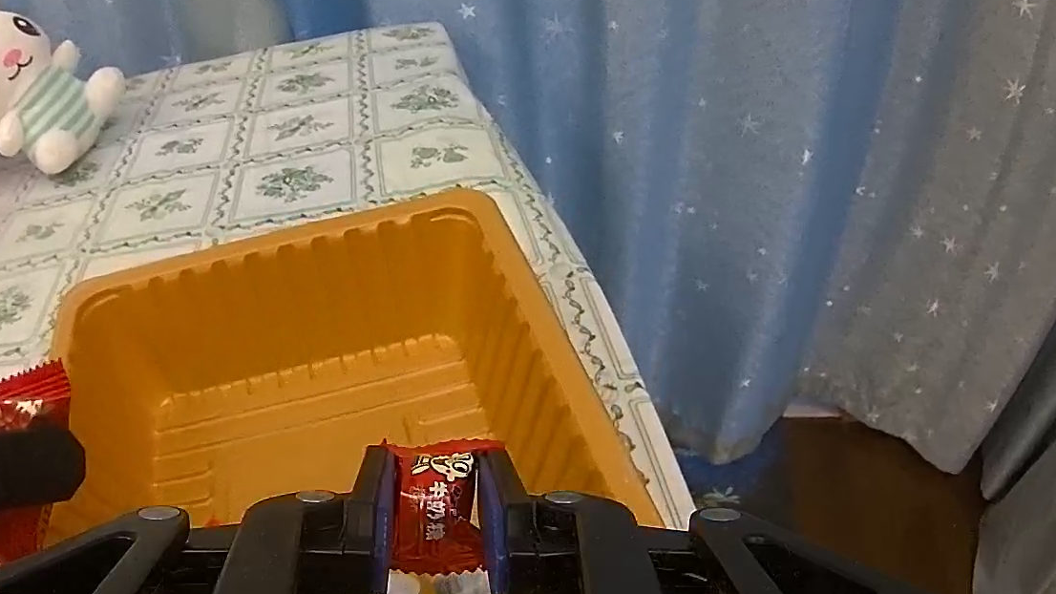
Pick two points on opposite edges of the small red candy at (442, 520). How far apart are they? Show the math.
True size: about 2.6 cm
Endpoints: (441, 442), (444, 575)
Apparent size = sqrt((444 - 441)^2 + (575 - 442)^2) = 133 px
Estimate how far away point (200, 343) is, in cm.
34.2
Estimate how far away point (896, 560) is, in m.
0.945
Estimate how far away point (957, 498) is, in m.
0.993
